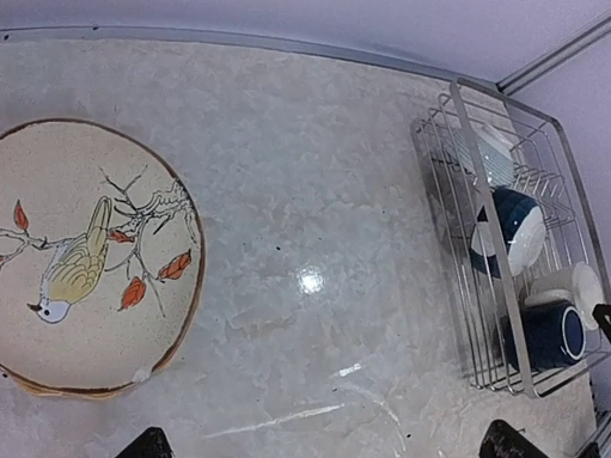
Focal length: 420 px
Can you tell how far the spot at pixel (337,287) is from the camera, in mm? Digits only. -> 434
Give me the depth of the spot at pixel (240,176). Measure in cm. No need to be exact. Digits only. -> 42
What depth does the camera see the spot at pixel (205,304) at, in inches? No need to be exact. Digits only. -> 14
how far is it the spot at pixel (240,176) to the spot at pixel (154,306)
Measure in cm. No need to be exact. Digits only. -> 17
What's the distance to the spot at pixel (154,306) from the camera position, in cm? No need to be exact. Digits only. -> 29
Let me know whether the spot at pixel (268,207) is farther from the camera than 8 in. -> yes
